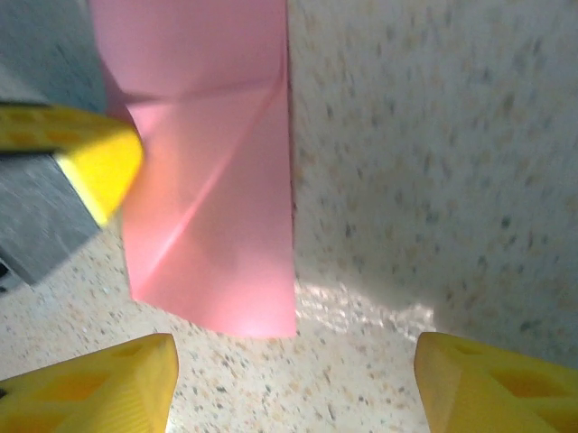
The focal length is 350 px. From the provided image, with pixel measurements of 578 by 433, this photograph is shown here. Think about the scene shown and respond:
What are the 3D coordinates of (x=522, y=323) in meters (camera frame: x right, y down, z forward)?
(0.061, 0.027, 0.093)

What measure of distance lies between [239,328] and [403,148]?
9.6 cm

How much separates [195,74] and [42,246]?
8.6 cm

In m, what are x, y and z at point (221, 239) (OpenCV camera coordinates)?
(-0.028, 0.008, 0.143)

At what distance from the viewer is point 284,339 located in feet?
0.442

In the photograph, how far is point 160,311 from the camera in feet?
0.561

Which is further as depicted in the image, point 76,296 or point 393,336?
point 76,296

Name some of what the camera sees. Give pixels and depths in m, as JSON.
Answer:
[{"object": "sheet", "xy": [218, 135], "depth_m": 0.135}]

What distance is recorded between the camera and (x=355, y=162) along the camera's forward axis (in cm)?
10.9

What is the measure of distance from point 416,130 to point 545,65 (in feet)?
0.103

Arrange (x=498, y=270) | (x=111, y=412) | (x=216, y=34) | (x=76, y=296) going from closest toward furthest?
1. (x=111, y=412)
2. (x=498, y=270)
3. (x=216, y=34)
4. (x=76, y=296)

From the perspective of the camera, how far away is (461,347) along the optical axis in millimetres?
80

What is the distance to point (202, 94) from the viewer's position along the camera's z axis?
0.443 feet

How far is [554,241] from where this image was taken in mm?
86

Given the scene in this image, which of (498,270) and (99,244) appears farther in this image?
(99,244)

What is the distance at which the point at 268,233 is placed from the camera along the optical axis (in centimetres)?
13.0

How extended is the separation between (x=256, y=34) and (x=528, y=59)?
8.1cm

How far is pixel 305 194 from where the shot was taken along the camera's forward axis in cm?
12.0
